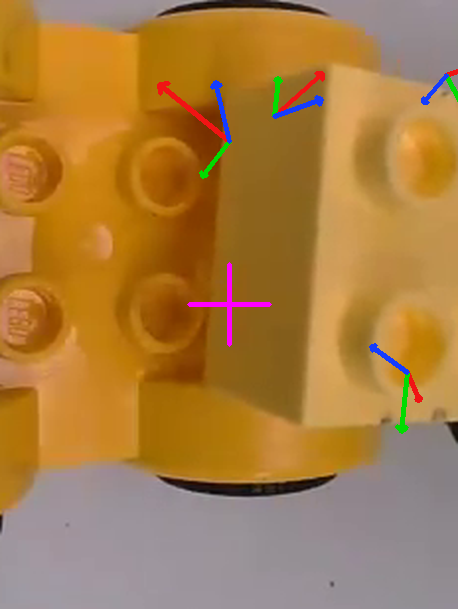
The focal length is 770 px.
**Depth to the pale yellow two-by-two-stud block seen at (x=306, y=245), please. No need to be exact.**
69 millimeters

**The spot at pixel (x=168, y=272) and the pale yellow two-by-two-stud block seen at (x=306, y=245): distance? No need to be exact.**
27 millimeters

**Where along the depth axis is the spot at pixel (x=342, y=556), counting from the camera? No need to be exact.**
133 millimeters

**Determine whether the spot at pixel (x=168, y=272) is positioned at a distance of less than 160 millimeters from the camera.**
Yes

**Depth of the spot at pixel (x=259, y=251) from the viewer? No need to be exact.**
75 millimeters

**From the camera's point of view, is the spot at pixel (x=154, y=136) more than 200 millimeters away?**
No

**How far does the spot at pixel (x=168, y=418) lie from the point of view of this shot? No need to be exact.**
95 millimeters

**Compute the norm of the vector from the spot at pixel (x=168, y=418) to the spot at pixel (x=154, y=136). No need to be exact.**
34 millimeters

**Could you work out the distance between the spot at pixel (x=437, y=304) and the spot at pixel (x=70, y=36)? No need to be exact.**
52 millimeters

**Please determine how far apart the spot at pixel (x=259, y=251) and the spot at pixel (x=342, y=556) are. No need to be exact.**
77 millimeters

